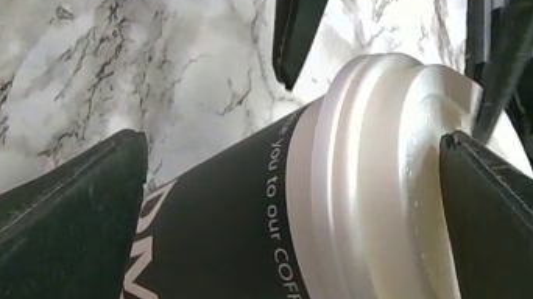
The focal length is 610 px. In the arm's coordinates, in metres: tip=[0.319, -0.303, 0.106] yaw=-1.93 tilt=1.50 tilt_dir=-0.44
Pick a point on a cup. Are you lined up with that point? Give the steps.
Cup: at (292, 262)
Going straight down, the gripper lands at: (289, 148)
Gap right in the image ≈ 0.003 m
Gap up in the image ≈ -0.027 m
Image right, in the arm's axes = (cos(yaw), sin(yaw)) = (cos(-1.93), sin(-1.93)) = (-0.352, -0.936)
Image up, in the arm's axes = (-sin(yaw), cos(yaw)) = (0.936, -0.352)
Move = gap right · image right + gap up · image up = 0.003 · (-0.352, -0.936) + (-0.027) · (0.936, -0.352) = (-0.026, 0.007) m
New position = tip + move = (0.319, -0.303) + (-0.026, 0.007) = (0.293, -0.296) m
Distance to move = √((-0.026)² + 0.007²) = 0.027 m
Lined up (within 0.02 m)? 0.027 ≥ 0.02, so no
